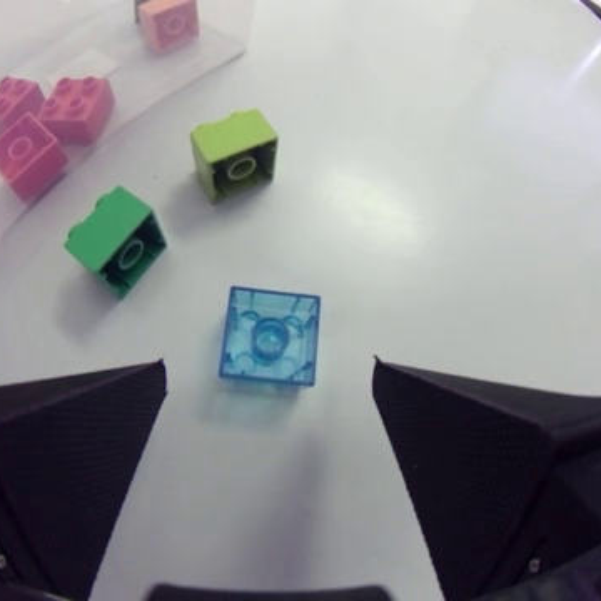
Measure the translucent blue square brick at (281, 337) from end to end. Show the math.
True size ≈ 3.1 cm
Edge pixels: (227, 331), (316, 342)
Apparent size = sqrt((316 - 227)^2 + (342 - 331)^2) = 90 px
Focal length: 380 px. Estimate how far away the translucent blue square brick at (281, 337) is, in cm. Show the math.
Depth = focal length * true size / apparent size = 380 * 3.1 / 90 = 13.1 cm
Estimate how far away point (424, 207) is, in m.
0.17
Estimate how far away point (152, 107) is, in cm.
18.8
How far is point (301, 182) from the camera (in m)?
0.17
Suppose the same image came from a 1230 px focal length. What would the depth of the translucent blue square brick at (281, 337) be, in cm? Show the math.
Depth = focal length * true size / apparent size = 1230 * 3.1 / 90 = 42.4 cm
